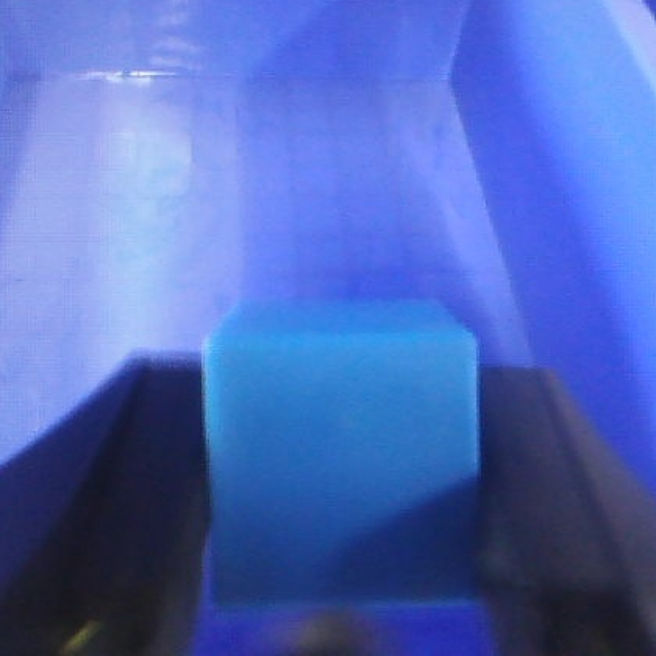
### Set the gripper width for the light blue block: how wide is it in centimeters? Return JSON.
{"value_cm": 3.3}

